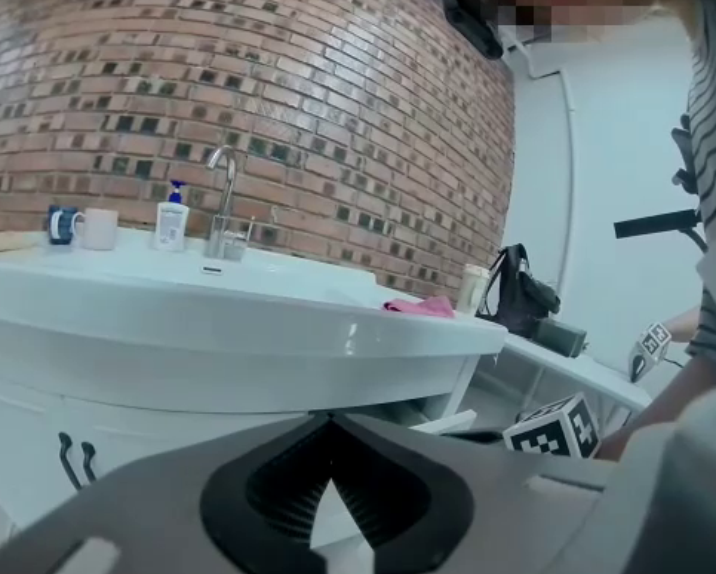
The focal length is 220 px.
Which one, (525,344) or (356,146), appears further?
(356,146)

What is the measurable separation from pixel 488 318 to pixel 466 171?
68.3 centimetres

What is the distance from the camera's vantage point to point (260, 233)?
0.60m

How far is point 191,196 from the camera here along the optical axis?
19.07 inches

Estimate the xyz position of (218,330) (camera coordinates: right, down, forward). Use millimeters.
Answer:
(-103, 31, 145)

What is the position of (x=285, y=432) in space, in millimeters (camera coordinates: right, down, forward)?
(-29, 60, 78)

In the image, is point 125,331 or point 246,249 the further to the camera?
point 246,249

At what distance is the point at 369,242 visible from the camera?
78.9cm

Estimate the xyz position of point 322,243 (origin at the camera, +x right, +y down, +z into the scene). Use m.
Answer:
(-0.111, -0.138, 0.701)

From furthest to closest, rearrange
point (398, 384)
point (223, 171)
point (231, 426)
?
point (223, 171), point (398, 384), point (231, 426)

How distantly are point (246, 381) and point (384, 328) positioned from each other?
0.15m

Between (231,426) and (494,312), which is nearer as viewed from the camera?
(231,426)

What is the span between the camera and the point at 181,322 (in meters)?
0.13

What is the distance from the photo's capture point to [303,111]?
1.911ft

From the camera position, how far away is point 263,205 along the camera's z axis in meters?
0.59

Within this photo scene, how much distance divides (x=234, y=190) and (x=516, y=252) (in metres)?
0.98

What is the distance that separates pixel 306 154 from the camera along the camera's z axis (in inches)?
24.29

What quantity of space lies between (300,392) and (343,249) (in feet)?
1.87

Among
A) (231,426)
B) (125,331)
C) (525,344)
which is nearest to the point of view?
(125,331)

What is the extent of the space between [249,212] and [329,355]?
21.21 inches

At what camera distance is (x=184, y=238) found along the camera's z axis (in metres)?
0.49

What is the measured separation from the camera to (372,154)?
2.386ft

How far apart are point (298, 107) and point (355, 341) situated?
0.72 meters
